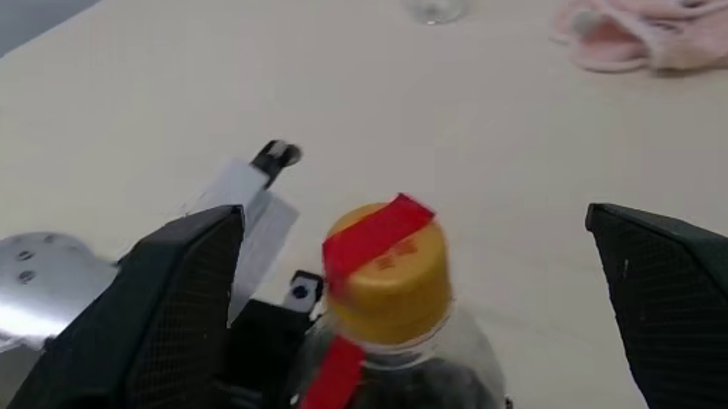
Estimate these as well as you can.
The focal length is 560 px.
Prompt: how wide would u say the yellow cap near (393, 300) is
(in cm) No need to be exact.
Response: 3 cm

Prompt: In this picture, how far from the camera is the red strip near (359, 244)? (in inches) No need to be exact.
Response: 5 in

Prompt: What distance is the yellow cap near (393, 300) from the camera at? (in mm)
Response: 121 mm

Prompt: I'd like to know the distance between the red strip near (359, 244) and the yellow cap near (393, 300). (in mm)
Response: 15 mm

